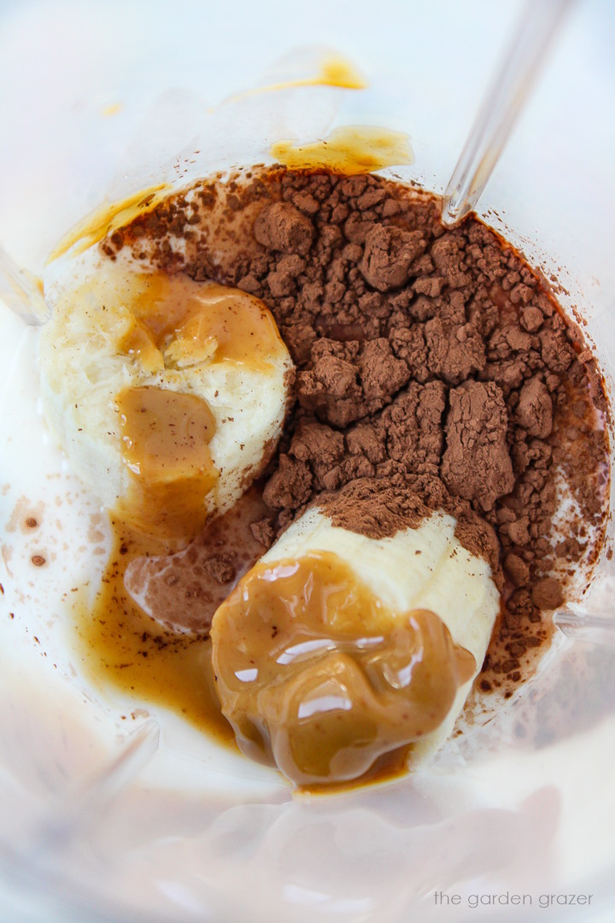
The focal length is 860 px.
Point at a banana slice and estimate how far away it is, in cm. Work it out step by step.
Position in the image: (161, 389)
Endpoints: (83, 253), (230, 505)
Size in pixels = sqrt((230 - 83)**2 + (505 - 253)**2) = 292 px
True size ~ 3.8 cm
Depth = focal length * true size / size in pixels = 860 * 3.8 / 292 = 11.2 cm
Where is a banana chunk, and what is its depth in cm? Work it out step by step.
Position in the image: (352, 645)
Endpoints: (233, 726), (483, 560)
Size in pixels = sqrt((483 - 233)**2 + (726 - 560)**2) = 300 px
True size ~ 3.4 cm
Depth = focal length * true size / size in pixels = 860 * 3.4 / 300 = 9.7 cm
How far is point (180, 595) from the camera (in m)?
0.119
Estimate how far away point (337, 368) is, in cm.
11.2
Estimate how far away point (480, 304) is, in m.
0.117
